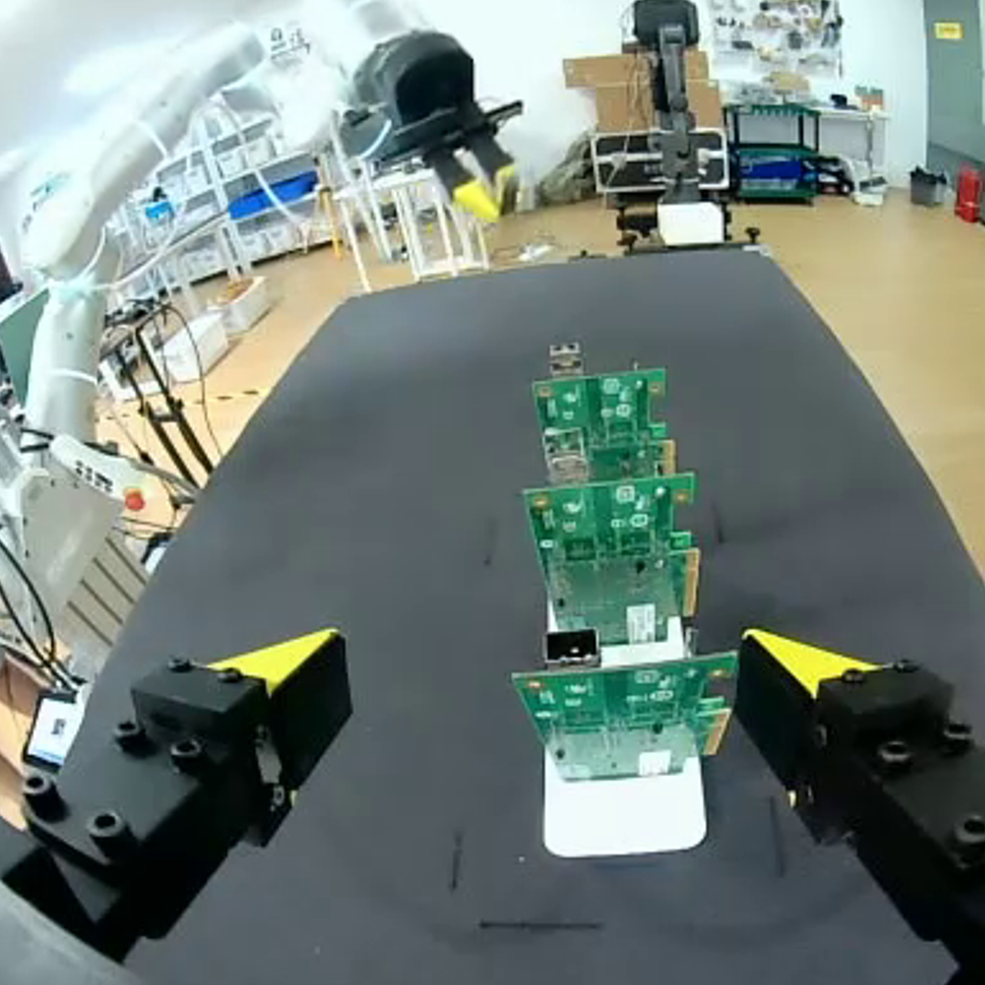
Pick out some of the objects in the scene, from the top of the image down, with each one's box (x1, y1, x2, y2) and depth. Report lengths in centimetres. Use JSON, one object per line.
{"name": "cardboard box", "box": [563, 46, 709, 90], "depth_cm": 277.3}
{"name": "cardboard box", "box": [594, 82, 721, 133], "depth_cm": 295.5}
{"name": "white storage rack", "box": [110, 115, 330, 297], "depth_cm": 356.2}
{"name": "green circuit board", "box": [532, 368, 675, 484], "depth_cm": 27.6}
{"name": "green circuit board", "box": [524, 473, 698, 645], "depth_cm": 22.8}
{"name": "white plastic stand", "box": [542, 617, 706, 860], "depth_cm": 21.9}
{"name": "green circuit board", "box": [512, 652, 737, 780], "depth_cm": 16.5}

